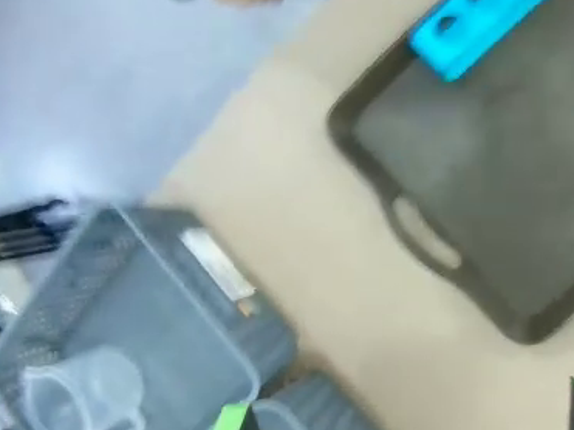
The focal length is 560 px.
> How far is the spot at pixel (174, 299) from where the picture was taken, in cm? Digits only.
61.0
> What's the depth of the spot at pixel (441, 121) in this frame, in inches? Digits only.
19.5
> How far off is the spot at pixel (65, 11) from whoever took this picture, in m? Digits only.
1.812
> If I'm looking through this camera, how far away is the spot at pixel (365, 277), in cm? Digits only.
53.5
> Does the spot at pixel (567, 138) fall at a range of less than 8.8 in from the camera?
No
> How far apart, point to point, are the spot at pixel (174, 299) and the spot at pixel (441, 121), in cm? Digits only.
34.0
